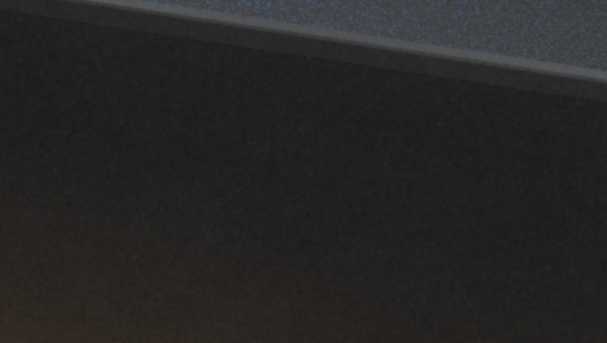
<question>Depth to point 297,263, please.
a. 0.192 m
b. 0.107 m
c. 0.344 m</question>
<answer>c. 0.344 m</answer>
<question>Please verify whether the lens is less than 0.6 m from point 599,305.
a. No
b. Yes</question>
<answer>b. Yes</answer>
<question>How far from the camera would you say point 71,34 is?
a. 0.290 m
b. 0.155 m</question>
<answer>a. 0.290 m</answer>
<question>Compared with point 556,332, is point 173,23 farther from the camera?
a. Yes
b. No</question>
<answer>b. No</answer>
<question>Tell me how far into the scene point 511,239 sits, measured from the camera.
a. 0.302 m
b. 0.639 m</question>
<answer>a. 0.302 m</answer>
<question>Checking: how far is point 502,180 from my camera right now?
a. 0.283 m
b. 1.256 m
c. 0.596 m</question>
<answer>a. 0.283 m</answer>
